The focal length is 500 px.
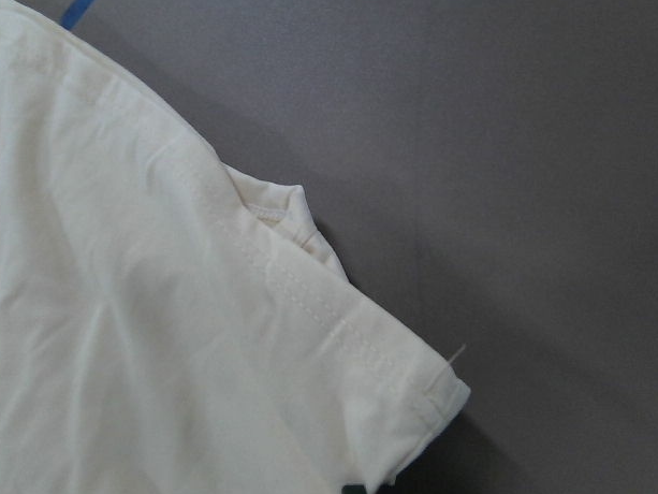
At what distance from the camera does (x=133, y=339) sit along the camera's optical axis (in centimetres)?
20.1

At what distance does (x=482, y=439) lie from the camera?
0.19 m

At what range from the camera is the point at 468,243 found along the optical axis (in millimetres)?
203

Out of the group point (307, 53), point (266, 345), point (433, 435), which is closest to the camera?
point (433, 435)

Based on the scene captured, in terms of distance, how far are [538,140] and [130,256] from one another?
17.5cm

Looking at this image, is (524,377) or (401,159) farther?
(401,159)

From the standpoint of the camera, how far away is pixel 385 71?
0.22 m

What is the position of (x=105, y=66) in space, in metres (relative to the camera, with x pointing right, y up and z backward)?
(-0.105, 0.085, -0.232)

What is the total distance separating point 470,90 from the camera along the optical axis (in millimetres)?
210

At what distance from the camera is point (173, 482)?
0.619 feet

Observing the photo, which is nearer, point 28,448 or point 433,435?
point 433,435

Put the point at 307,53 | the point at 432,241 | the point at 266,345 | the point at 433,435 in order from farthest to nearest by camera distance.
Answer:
the point at 307,53 → the point at 432,241 → the point at 266,345 → the point at 433,435

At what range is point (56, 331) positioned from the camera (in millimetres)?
216

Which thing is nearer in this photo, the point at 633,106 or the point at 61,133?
the point at 633,106

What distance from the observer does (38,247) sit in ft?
0.74

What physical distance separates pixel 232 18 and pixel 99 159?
0.301 ft

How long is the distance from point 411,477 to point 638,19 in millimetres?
205

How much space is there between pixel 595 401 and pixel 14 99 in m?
0.29

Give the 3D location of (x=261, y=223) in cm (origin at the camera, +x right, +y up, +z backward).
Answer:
(-2.6, 0.9, -19.2)

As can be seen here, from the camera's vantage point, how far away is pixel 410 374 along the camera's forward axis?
0.16m

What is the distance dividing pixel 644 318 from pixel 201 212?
0.17 metres

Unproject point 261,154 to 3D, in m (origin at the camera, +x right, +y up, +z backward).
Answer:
(-0.031, 0.043, -0.227)

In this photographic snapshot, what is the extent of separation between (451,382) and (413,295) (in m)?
0.05
